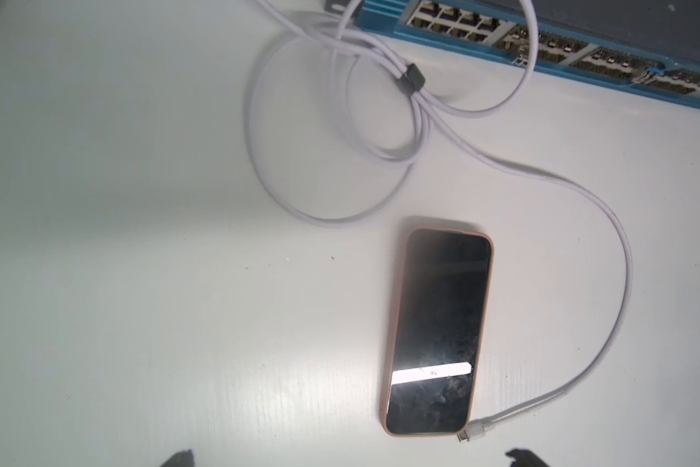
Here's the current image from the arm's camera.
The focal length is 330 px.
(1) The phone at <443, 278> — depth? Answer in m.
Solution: 0.240
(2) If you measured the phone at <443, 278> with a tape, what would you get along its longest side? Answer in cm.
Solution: 14.8
